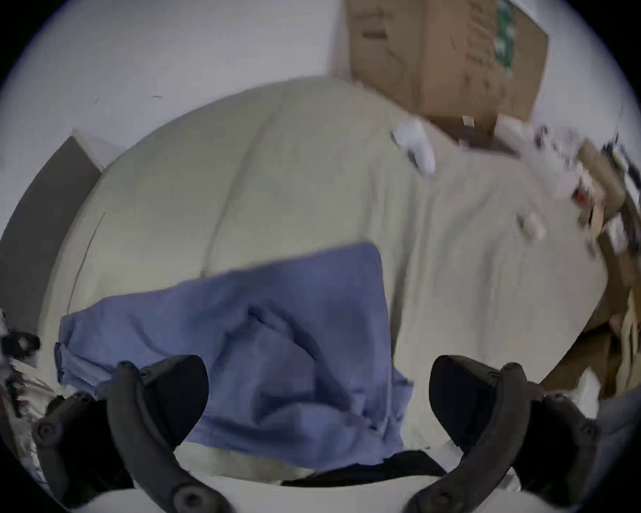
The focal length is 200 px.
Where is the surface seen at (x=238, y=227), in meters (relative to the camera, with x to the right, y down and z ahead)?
(-0.111, -0.040, 0.258)

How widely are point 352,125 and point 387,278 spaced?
355 mm

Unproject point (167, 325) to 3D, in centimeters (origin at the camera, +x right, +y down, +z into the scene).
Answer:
(-18.9, 8.3, 19.2)

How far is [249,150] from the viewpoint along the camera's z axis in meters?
0.355

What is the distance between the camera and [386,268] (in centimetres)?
21.8

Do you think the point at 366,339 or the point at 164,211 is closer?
the point at 366,339

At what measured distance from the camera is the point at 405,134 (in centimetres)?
31.8

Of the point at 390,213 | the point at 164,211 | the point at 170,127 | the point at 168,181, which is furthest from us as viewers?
the point at 170,127

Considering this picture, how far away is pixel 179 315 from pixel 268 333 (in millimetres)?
121

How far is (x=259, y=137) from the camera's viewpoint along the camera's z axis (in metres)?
0.379

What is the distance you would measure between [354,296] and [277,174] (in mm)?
227

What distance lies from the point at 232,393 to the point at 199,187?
33.3cm

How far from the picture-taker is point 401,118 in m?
0.407

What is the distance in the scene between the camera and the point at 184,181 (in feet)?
1.093

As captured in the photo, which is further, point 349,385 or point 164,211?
point 164,211

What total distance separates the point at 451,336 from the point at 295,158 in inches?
13.63

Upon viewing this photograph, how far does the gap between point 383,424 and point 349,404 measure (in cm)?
4.0

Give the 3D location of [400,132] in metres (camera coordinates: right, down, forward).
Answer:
(0.154, -0.241, 0.327)

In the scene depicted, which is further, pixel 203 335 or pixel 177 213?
pixel 177 213

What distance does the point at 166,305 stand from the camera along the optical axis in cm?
20.6

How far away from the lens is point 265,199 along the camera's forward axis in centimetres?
28.0

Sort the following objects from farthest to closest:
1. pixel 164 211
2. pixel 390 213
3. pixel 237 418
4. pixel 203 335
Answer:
pixel 164 211 > pixel 390 213 > pixel 203 335 > pixel 237 418

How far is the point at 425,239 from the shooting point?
0.233m
